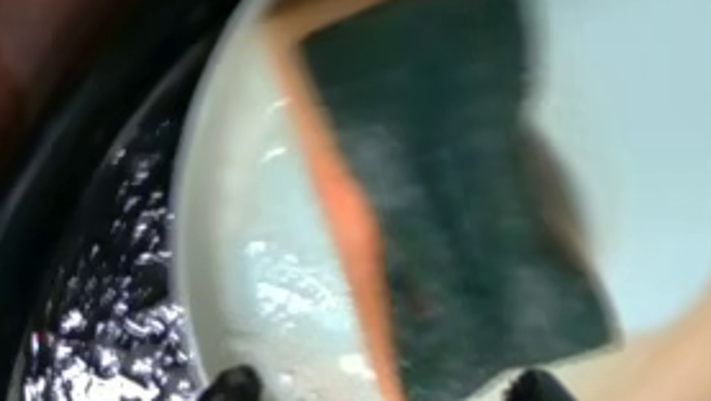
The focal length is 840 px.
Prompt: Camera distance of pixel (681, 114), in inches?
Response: 8.0 in.

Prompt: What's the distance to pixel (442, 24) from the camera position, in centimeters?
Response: 16.9 cm.

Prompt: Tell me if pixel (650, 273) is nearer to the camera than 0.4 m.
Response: Yes.

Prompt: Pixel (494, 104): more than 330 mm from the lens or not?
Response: No.

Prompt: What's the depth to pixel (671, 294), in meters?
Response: 0.217 m.

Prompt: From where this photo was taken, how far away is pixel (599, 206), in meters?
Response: 0.206 m.

